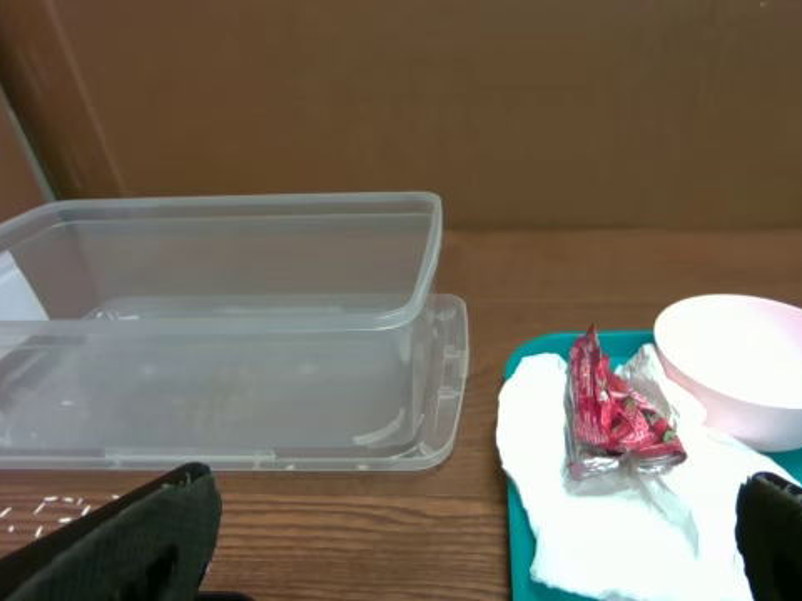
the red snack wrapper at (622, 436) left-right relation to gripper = right
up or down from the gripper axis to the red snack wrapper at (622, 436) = down
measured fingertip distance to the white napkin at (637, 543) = 0.19 m
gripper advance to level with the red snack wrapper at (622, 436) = 0.16 m
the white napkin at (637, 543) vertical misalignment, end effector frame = down: 0.14 m
